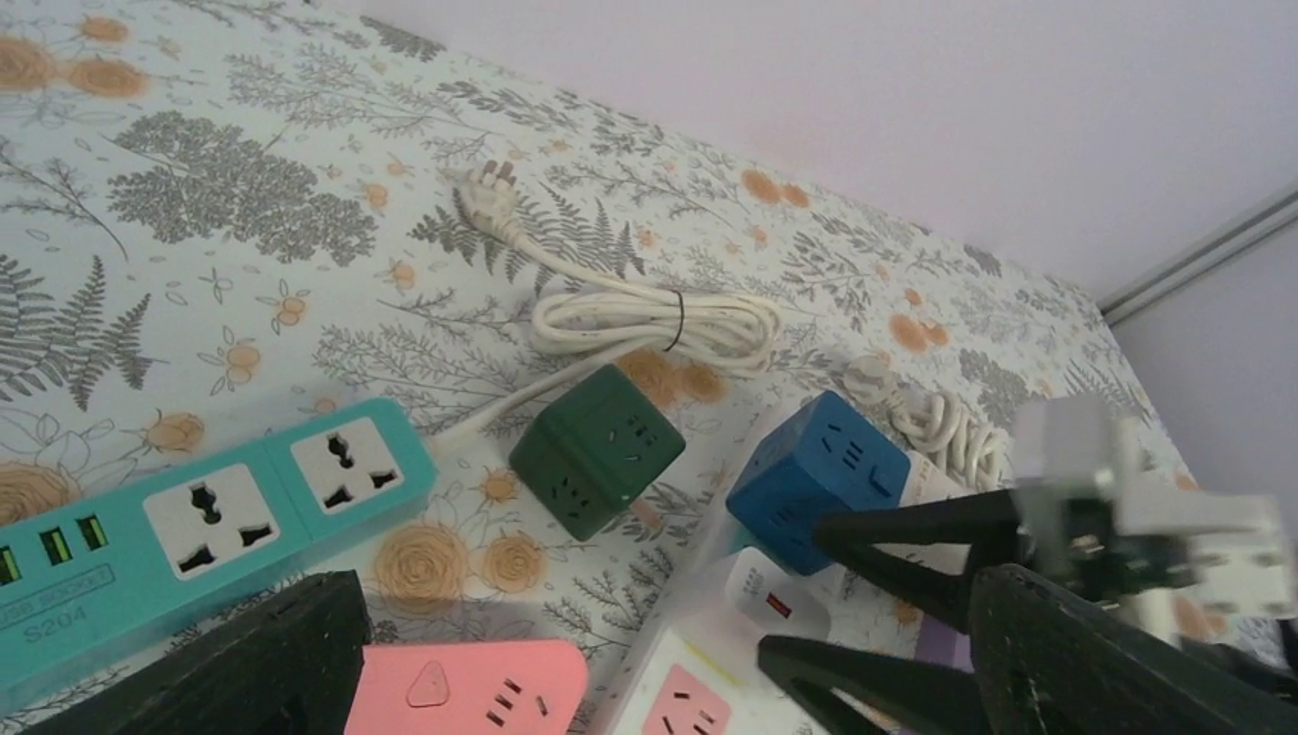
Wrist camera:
Input: An instruction says 'move ___ from the green cube at (x=597, y=447) to reach the blue cube at (x=827, y=467)' in the camera's view. Which word would make it wrong, right or left?
Output: left
Input: Is the list [the green cube at (x=597, y=447), the blue cube at (x=827, y=467)] already sorted by image x from smallest to largest, with x growing rightward?
Output: yes
